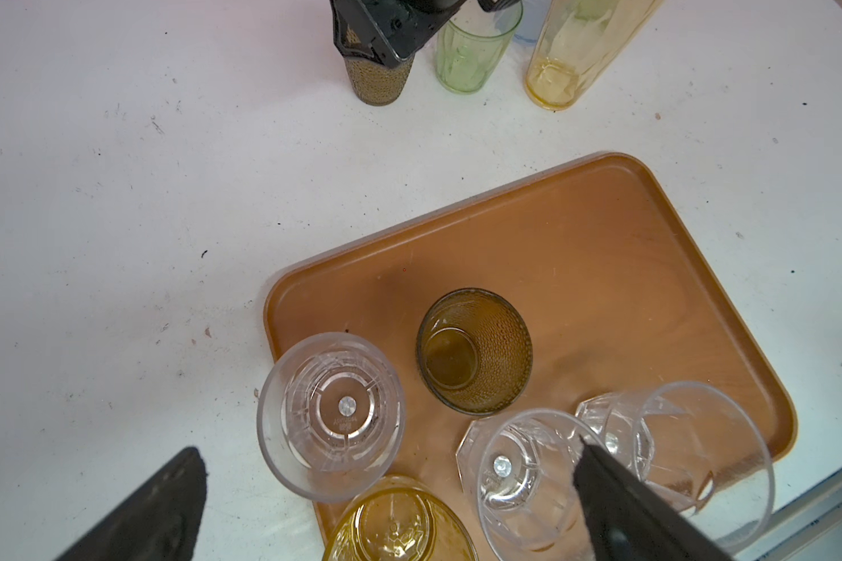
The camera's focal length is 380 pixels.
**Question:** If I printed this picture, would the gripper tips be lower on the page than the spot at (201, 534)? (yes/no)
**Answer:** No

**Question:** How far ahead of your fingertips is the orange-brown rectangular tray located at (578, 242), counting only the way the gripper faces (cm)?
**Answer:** ~25.7 cm

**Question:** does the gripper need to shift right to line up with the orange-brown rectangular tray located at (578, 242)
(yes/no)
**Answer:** Yes

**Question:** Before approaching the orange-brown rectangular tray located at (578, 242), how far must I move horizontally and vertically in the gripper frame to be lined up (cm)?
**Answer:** Right 17.8 cm, down 6.2 cm

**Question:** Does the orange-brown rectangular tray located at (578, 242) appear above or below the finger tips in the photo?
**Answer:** Above

